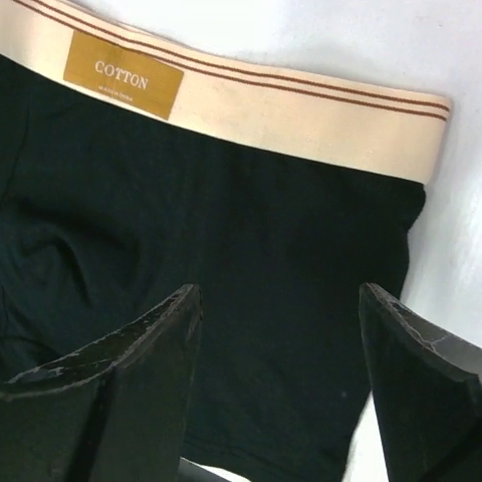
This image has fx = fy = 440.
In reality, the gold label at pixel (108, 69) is 2 centimeters wide.
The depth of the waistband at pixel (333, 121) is 18 centimeters.
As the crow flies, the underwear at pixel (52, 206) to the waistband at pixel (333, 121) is 15 centimeters.
